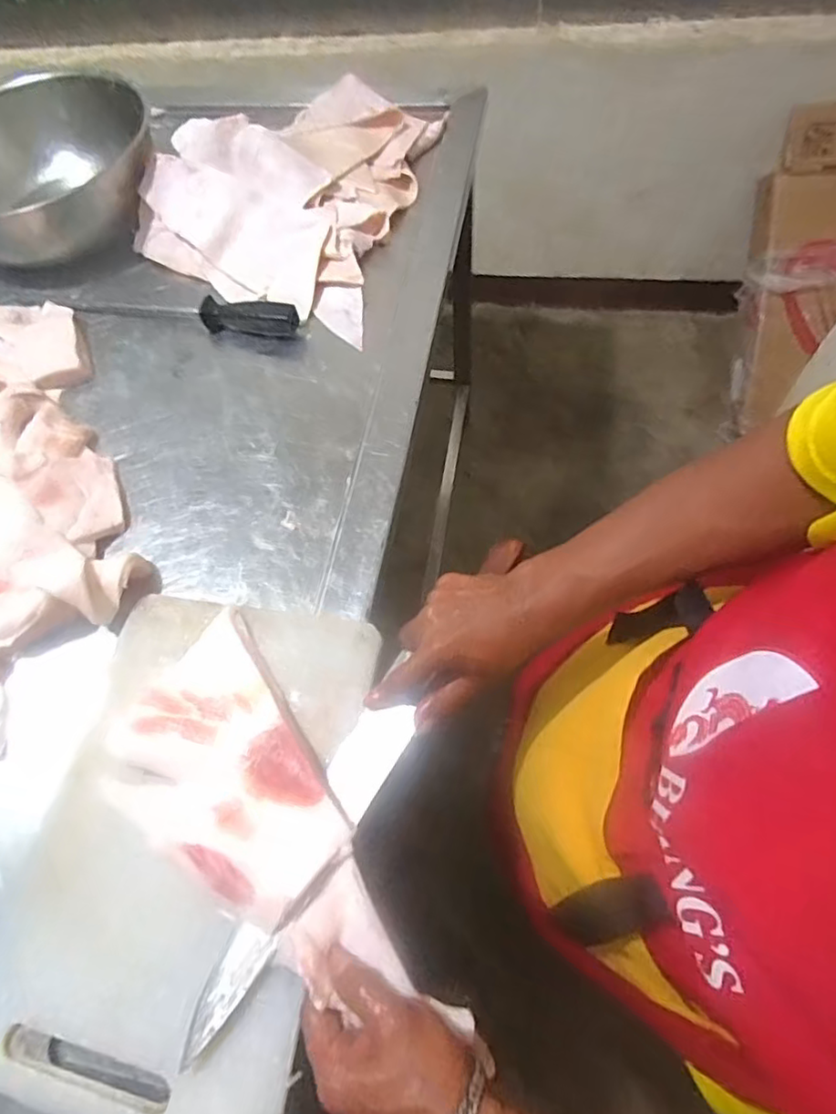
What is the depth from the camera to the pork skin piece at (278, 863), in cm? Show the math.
Edge pixels: (233, 612), (189, 1061)
Actual size across the view ≈ 32.0 cm
Apparent size = √((233 − 189)² + (1061 − 612)²) = 451 px
Focal length ≈ 610 px
Depth = focal length × actual size ÷ apparent size = 610 × 32.0 ÷ 451 = 43.3 cm
